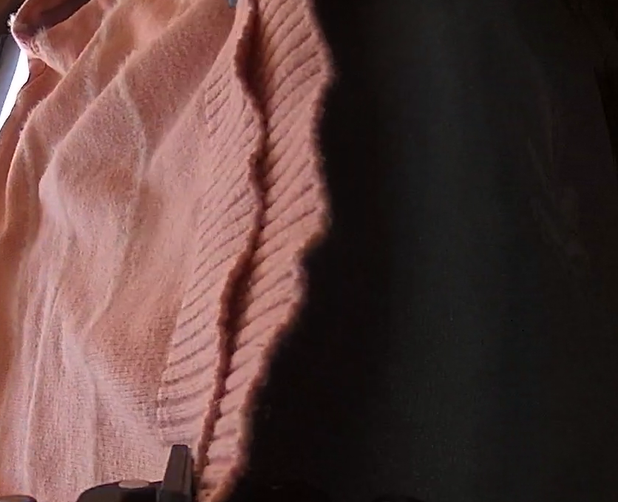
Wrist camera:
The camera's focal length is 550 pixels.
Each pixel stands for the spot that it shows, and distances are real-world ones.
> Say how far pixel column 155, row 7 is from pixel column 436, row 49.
~0.246 metres
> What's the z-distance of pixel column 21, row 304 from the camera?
That's 0.370 metres.
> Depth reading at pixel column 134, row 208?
Roughly 0.269 metres from the viewpoint.
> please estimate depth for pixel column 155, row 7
It's roughly 0.345 metres from the lens.
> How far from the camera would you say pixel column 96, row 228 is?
0.299 metres.
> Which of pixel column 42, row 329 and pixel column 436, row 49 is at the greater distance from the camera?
It would be pixel column 42, row 329.
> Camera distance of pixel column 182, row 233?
Somewhere near 0.230 metres.
